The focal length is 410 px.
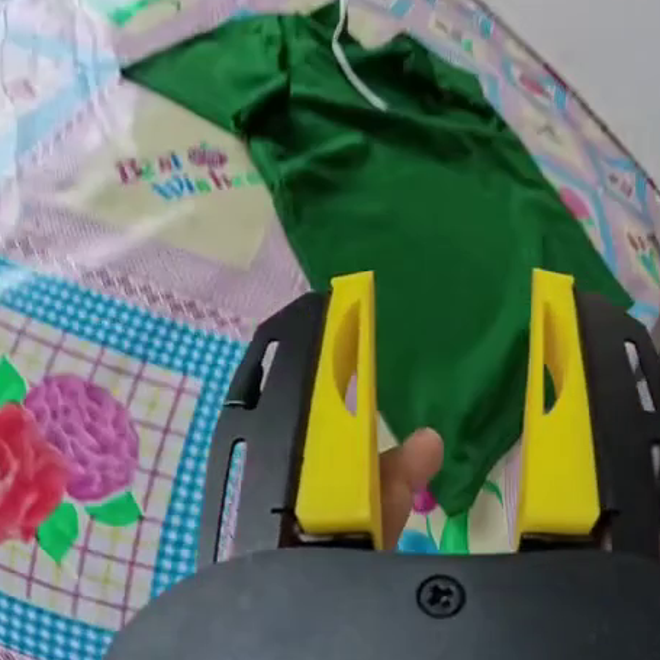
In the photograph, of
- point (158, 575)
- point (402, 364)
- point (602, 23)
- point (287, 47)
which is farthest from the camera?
point (602, 23)

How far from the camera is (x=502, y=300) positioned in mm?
409

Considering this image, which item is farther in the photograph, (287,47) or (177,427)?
(287,47)

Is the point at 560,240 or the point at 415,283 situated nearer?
the point at 415,283

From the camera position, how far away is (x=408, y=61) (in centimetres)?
53.4

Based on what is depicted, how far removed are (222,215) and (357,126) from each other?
0.227 metres

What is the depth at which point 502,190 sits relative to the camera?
518 millimetres

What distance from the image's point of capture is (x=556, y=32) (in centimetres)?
91.9

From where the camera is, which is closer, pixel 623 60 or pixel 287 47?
pixel 287 47

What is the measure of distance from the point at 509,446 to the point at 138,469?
0.288m

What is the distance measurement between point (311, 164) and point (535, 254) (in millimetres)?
304

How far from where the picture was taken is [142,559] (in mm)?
213

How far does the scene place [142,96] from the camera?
0.364 meters

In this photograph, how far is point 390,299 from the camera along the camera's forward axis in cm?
36.0

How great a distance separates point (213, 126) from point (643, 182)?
1.163 metres

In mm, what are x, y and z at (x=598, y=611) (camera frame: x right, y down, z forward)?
(32, 40, 40)

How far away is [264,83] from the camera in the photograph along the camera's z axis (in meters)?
0.429

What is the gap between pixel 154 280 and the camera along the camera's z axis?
29.6cm

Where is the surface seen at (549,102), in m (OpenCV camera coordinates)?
(0.551, -0.609, 0.860)

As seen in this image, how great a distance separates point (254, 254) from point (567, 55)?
49.29 inches

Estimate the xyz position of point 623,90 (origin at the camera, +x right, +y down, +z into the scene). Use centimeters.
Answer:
(82.9, -71.7, 85.1)

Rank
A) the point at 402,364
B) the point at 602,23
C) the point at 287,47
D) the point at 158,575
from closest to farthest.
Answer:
the point at 158,575 → the point at 402,364 → the point at 287,47 → the point at 602,23

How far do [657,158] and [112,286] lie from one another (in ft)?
4.385
